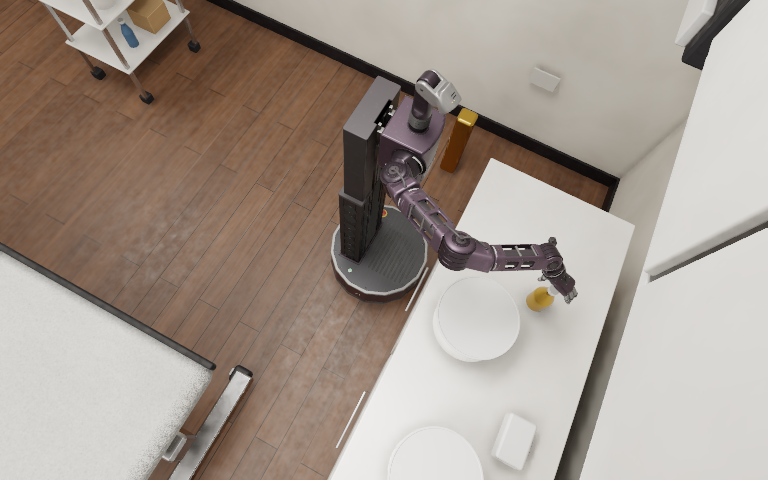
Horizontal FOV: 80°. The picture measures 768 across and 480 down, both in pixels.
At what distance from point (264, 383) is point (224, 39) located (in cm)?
234.6

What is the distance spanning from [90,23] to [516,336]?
2577 millimetres

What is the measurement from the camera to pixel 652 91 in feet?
7.472

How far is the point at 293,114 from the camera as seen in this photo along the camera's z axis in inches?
117.98

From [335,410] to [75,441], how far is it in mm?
1176

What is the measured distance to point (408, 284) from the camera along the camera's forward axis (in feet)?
7.760

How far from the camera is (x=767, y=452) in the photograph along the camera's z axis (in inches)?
15.31

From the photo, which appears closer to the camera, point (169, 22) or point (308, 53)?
point (169, 22)

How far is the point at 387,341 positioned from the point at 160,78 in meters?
2.272

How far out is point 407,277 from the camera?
7.802 feet

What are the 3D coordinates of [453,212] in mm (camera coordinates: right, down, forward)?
(428, -169, 2814)

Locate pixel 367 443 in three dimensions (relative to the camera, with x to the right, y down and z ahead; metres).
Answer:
(-0.050, 0.614, 1.380)

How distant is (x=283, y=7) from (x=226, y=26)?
499 millimetres

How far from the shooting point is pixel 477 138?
9.950ft

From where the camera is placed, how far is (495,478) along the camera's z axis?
1370 millimetres

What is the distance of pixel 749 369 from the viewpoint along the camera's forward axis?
1.480 feet

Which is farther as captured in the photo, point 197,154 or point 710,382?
point 197,154

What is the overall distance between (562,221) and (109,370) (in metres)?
1.678

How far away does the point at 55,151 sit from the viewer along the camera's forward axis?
2770 millimetres

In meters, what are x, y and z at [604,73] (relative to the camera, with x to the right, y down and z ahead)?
(1.119, -0.845, 2.319)

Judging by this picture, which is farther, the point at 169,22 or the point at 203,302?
the point at 169,22

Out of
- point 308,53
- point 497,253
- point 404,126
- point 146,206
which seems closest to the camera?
point 497,253

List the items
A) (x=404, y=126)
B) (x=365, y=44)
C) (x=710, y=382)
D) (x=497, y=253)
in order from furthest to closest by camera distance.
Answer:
1. (x=365, y=44)
2. (x=404, y=126)
3. (x=497, y=253)
4. (x=710, y=382)
